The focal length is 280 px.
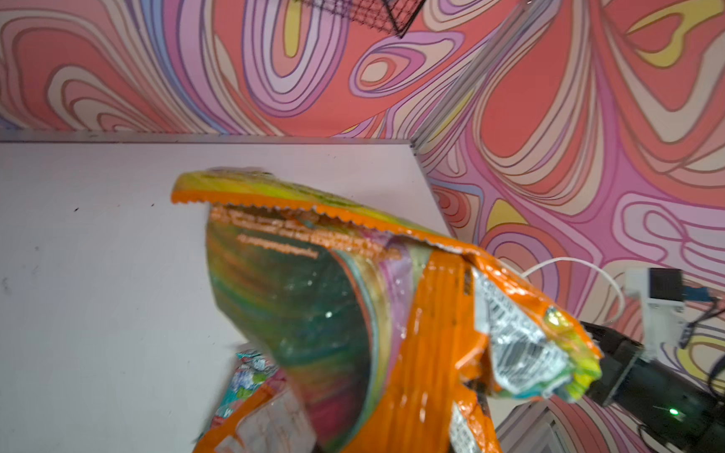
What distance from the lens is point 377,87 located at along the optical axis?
67.3cm

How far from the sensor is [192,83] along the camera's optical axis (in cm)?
51.1

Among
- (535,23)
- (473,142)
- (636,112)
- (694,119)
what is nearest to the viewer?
(694,119)

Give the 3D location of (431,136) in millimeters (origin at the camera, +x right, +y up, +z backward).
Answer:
(220, 264, -879)

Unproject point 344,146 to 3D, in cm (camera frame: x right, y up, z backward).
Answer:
(-4.5, 19.6, -74.3)

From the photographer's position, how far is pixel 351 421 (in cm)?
6.3

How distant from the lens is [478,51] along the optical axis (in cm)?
67.8

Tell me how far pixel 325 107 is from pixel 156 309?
1.619 ft

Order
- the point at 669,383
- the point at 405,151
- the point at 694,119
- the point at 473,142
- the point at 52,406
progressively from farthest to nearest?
1. the point at 405,151
2. the point at 473,142
3. the point at 694,119
4. the point at 52,406
5. the point at 669,383

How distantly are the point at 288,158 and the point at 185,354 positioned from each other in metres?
0.402

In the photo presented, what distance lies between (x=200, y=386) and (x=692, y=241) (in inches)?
31.43

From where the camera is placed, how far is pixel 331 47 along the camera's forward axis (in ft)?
1.793

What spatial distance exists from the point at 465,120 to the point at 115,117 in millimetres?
765

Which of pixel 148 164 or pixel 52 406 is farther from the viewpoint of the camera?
pixel 148 164

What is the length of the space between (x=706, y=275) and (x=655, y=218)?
10.6 centimetres

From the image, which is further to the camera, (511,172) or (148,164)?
(511,172)

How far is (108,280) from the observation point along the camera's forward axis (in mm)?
422

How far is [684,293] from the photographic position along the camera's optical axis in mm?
264

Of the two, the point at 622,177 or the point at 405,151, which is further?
the point at 405,151

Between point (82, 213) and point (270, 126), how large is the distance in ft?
1.167

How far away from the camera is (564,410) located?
649 mm

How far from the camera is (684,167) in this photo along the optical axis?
0.432m

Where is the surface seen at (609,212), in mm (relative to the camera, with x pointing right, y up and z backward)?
(480, 25, -521)
